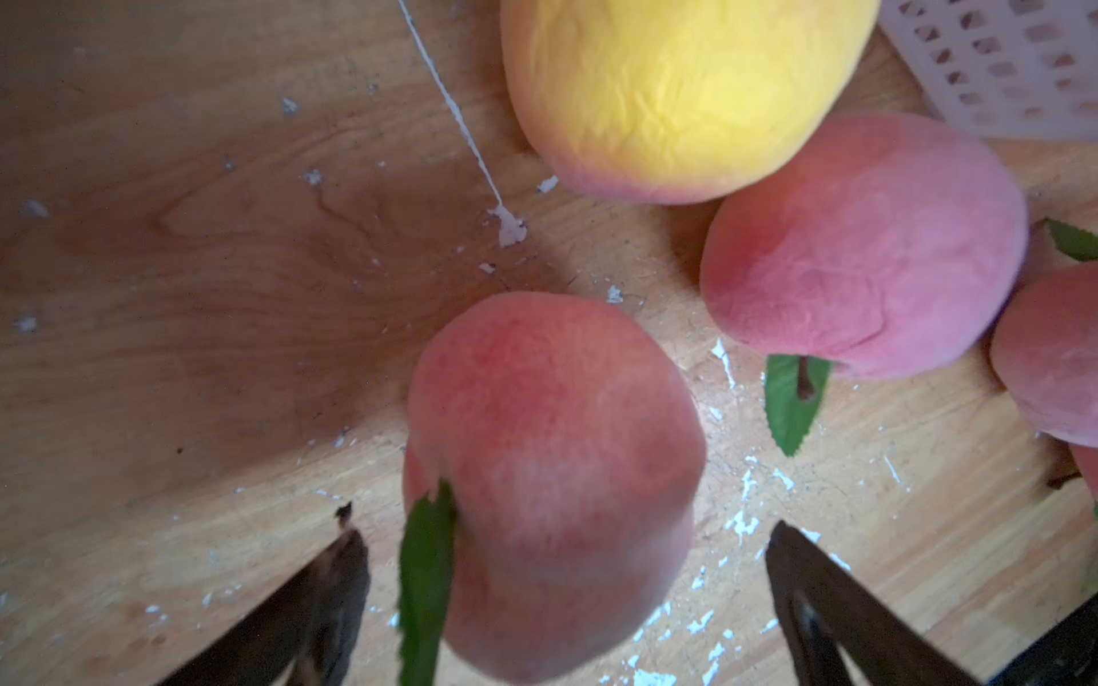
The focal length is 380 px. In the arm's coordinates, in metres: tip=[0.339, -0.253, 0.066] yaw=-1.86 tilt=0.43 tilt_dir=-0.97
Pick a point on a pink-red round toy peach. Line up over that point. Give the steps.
Pink-red round toy peach: pixel (553, 429)
Where the gripper would land: (555, 549)
Gap right in the image ≈ -0.006 m
Gap up in the image ≈ 0.038 m
Image right, in the arm's axes = (cos(yaw), sin(yaw)) = (cos(-1.86), sin(-1.86)) = (-0.285, -0.958)
Image up, in the arm's axes = (-sin(yaw), cos(yaw)) = (0.958, -0.285)
Move = gap right × image right + gap up × image up = -0.006 × (-0.285, -0.958) + 0.038 × (0.958, -0.285) = (0.038, -0.005) m
Goal = tip + move = (0.339, -0.253) + (0.038, -0.005) = (0.377, -0.258) m
Distance to move = √(0.038² + (-0.005)²) = 0.038 m
Lined up before the move (within 0.02 m)? 0.038 ≥ 0.02, so no
